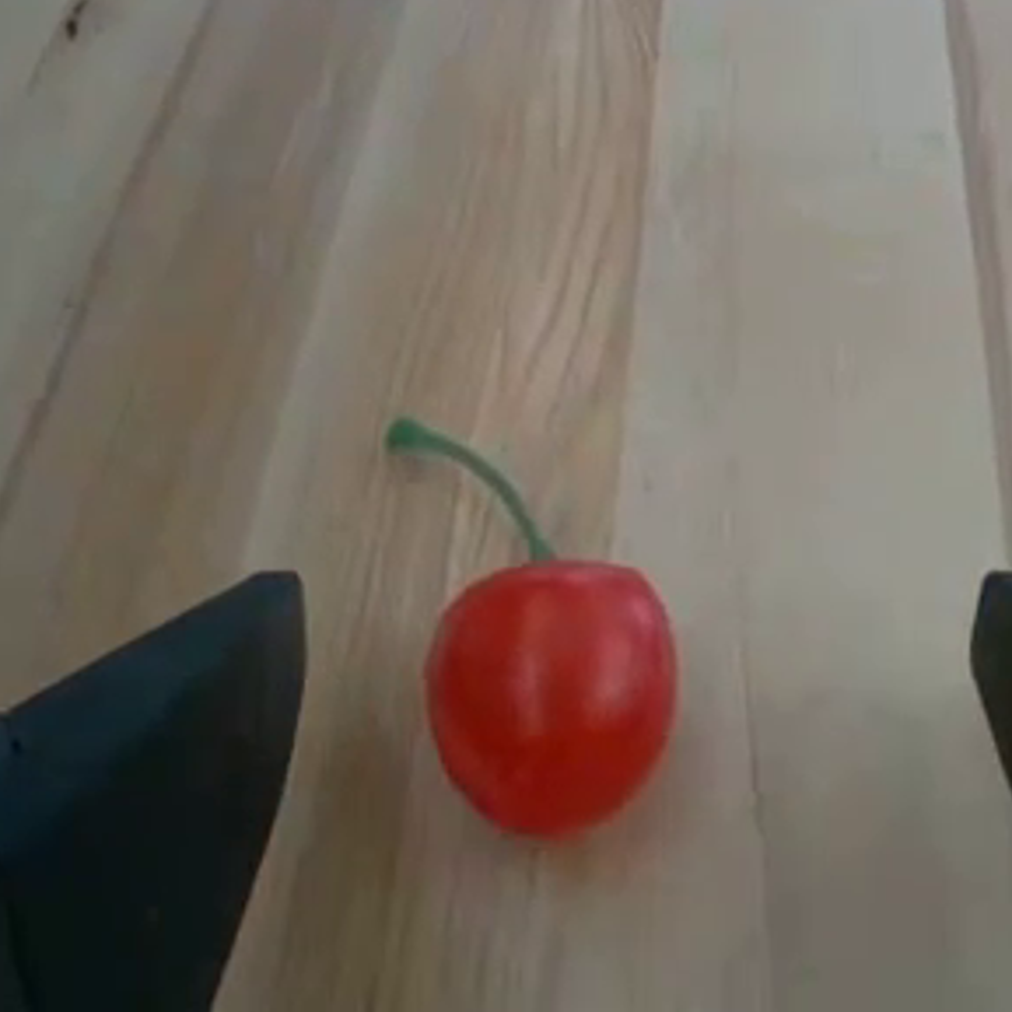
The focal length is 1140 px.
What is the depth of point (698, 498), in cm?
13.3
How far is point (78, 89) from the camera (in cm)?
18.6
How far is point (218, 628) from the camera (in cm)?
8.9
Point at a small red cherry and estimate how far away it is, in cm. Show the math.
Location: (551, 691)
Endpoints: (433, 637), (661, 603)
Span in pixels = sqrt((661 - 433)^2 + (637 - 603)^2) = 231 px
True span ≈ 2.3 cm
Depth = focal length * true span / span in pixels = 1140 * 2.3 / 231 = 11.4 cm
